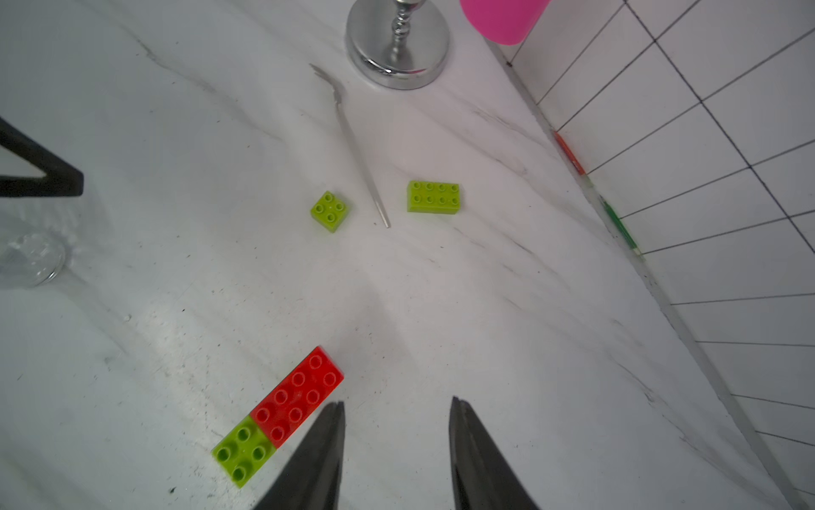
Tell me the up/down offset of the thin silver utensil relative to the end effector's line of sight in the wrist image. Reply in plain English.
I'd say 0.121 metres up.
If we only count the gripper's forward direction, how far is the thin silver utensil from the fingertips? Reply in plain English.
Around 0.379 metres to go.
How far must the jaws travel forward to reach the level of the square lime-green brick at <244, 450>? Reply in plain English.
0.058 metres from the fingertips.
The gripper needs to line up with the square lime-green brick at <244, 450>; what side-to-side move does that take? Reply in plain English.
0.108 metres to the left, approximately.
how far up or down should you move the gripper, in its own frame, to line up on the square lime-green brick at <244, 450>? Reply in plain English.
0.116 metres down relative to the gripper axis.
